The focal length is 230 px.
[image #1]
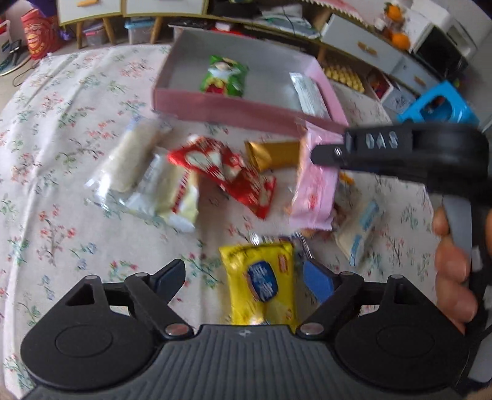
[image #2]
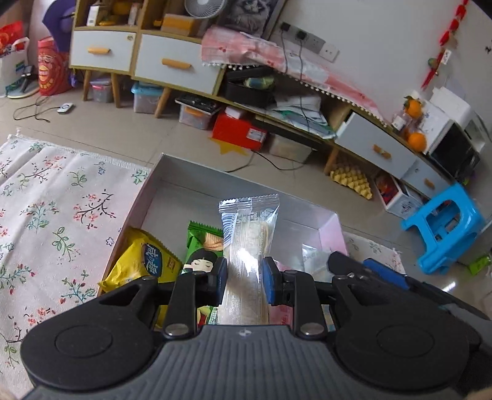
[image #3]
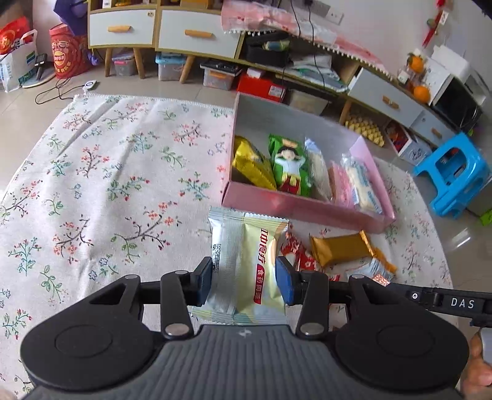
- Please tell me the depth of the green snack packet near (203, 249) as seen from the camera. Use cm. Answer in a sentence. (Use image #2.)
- The depth at the green snack packet near (203, 249) is 19.2 centimeters.
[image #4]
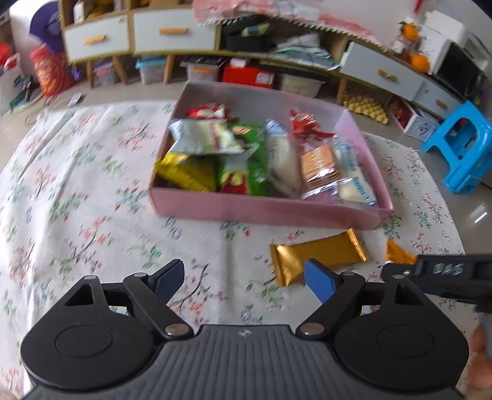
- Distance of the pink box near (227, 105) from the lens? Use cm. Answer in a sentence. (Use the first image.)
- The pink box near (227, 105) is at a depth of 23.2 centimeters.
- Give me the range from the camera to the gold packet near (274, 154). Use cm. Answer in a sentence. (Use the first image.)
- The gold packet near (274, 154) has a depth from the camera of 25.0 centimeters.
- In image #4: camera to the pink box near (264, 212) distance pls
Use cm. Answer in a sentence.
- The image puts the pink box near (264, 212) at a depth of 20.6 centimeters.
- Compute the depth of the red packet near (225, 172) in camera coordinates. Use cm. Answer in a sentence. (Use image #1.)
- The distance between the lens and the red packet near (225, 172) is 19.6 centimeters.
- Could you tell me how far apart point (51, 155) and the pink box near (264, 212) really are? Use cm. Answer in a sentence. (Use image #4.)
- The distance from point (51, 155) to the pink box near (264, 212) is 30.3 centimeters.
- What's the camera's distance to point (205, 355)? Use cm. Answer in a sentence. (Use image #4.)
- The camera's distance to point (205, 355) comes out to 5.0 centimeters.
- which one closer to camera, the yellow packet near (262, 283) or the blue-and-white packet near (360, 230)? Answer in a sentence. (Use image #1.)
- Of the yellow packet near (262, 283) and the blue-and-white packet near (360, 230), nearest the camera position is the yellow packet.
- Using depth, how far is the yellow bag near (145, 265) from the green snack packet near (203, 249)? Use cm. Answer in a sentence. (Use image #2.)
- The distance separating the yellow bag near (145, 265) and the green snack packet near (203, 249) is roughly 5.2 centimeters.
